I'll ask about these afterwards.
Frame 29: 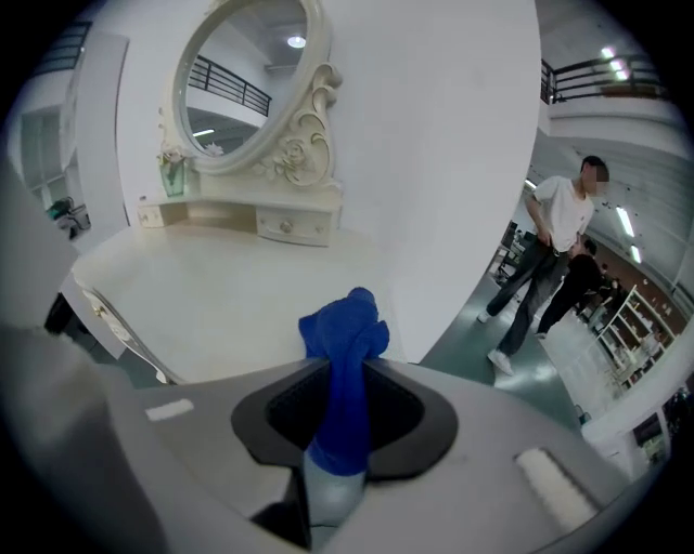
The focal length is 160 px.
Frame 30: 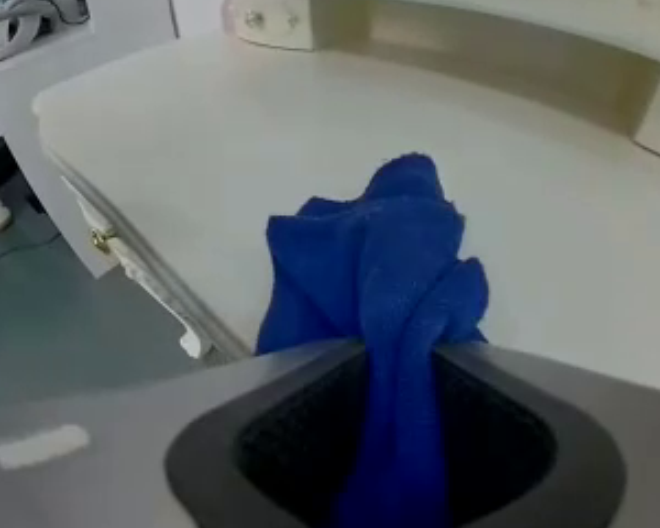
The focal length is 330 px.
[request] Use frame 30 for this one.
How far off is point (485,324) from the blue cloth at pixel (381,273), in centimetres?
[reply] 5.8
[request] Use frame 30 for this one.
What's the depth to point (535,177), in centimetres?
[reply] 19.2
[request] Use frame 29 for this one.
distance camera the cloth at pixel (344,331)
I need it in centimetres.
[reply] 10.6
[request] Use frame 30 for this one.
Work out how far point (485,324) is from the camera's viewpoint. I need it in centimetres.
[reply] 13.6
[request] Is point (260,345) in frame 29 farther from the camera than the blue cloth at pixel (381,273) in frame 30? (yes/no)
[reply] Yes.
